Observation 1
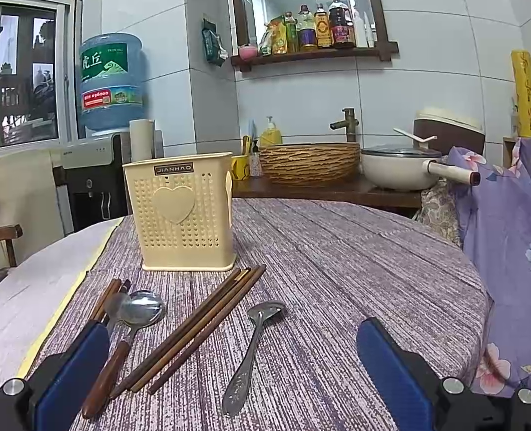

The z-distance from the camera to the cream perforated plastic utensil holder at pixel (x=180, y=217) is 39 cm.
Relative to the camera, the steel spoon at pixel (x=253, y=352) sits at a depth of 24 cm.
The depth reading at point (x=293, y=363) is 23 cm.
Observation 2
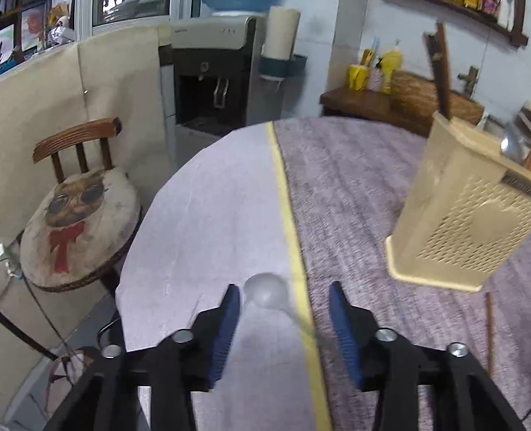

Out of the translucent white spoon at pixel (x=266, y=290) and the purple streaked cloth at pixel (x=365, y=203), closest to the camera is the translucent white spoon.
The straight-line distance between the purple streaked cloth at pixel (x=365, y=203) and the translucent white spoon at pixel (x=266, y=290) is 18 cm.
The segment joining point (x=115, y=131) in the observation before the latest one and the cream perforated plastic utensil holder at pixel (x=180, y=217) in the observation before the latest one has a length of 83 cm.
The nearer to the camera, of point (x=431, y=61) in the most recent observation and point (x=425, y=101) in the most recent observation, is point (x=431, y=61) in the most recent observation.
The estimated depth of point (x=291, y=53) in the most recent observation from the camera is 62 cm.
